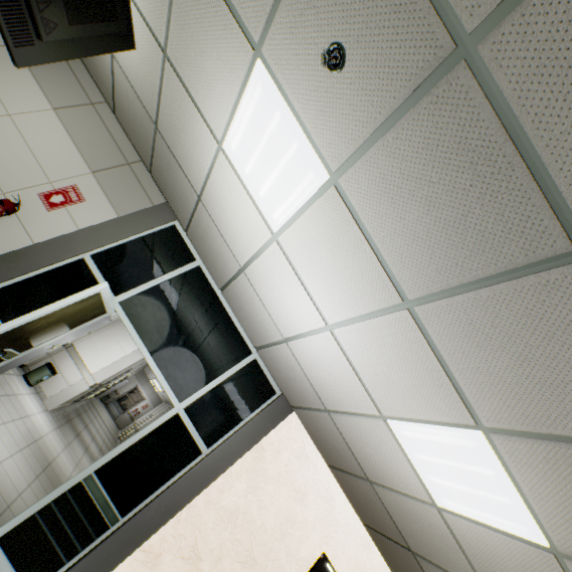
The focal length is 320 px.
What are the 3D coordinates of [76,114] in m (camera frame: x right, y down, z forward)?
(-2.90, -2.40, 4.63)

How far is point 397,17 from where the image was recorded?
1463 mm

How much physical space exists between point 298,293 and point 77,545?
3.51 m

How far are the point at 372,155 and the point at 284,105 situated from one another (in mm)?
782

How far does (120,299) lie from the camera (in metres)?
4.23

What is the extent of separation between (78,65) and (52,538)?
6002 millimetres

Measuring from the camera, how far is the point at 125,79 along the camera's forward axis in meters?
4.01

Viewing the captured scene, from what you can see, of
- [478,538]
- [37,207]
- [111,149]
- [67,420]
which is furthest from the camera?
[67,420]

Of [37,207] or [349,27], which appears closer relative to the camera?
[349,27]

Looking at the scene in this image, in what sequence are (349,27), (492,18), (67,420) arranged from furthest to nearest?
(67,420)
(349,27)
(492,18)

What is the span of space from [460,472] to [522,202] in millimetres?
2221

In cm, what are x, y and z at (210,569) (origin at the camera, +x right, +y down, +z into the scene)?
(-88, 334, 381)

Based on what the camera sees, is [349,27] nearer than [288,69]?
Yes

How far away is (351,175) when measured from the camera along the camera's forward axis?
2054 millimetres

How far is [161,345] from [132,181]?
7.80ft

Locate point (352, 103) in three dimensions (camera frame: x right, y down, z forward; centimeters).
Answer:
(38, -104, 183)

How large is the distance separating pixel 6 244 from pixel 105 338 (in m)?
6.01

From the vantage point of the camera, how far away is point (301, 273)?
2.99m

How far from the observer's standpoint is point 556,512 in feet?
6.53

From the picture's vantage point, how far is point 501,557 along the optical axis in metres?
2.61

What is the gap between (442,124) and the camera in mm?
1511

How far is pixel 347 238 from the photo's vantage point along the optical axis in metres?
2.33

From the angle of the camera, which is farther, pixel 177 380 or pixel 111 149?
pixel 111 149
